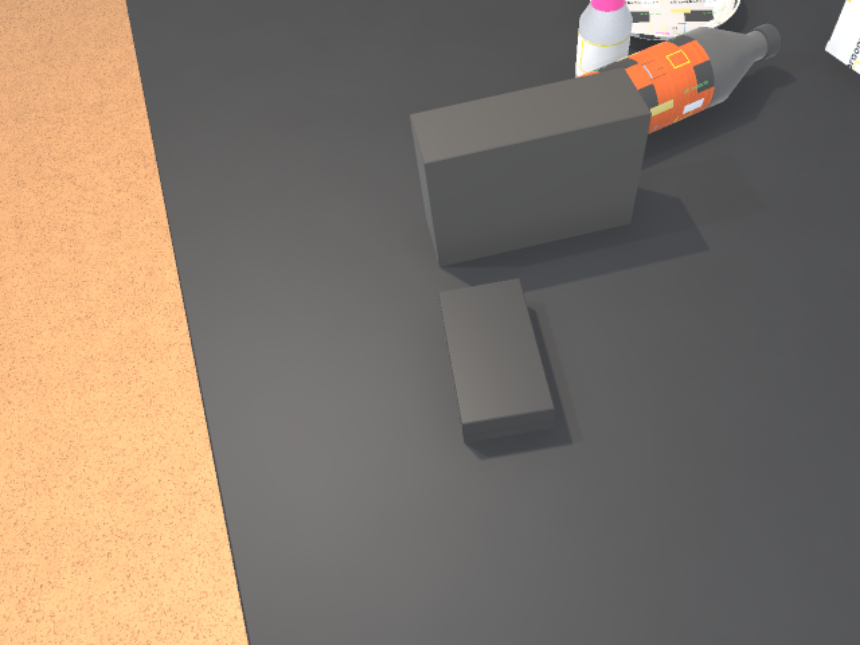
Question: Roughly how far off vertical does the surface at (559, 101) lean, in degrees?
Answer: roughly 90 deg

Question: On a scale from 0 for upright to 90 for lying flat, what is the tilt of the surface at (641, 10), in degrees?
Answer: roughly 90 deg

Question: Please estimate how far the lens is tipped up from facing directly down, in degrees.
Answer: roughly 35 deg

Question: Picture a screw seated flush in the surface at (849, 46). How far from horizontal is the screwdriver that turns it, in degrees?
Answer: roughly 0 deg

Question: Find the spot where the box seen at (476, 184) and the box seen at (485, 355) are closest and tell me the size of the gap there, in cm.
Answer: roughly 5cm

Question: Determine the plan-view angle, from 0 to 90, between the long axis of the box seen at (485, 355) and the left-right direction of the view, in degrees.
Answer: roughly 82 deg

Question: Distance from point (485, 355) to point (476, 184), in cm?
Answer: roughly 13cm

